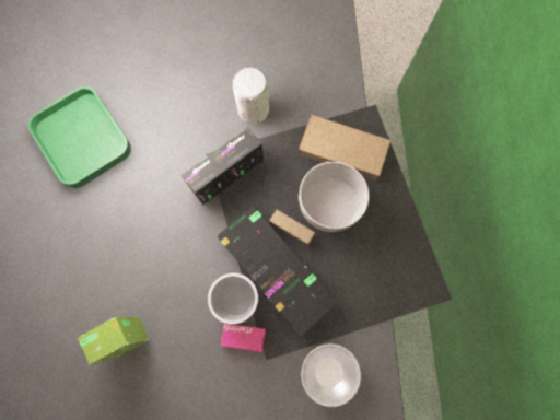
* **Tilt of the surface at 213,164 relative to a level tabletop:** 0 deg
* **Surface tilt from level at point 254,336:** 0 deg
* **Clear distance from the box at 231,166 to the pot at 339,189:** 4 inches
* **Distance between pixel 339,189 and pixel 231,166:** 9 inches
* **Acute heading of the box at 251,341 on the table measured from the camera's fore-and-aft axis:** 82 deg
